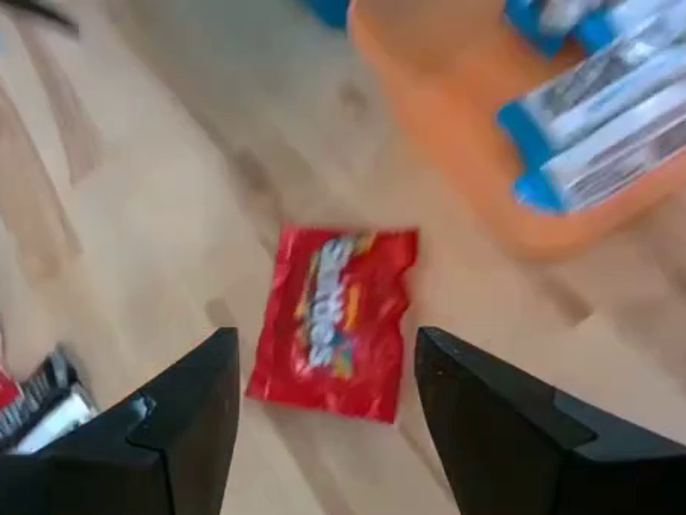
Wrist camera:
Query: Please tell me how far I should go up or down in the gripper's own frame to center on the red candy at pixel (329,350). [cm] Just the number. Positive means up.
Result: -4.8
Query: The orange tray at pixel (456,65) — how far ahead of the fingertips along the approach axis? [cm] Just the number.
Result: 16.3
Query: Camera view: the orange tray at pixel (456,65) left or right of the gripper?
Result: right
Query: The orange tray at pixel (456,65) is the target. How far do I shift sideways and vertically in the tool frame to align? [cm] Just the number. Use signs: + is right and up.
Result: (6.8, 6.4)
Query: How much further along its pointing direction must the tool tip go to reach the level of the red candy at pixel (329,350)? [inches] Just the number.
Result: 3.3
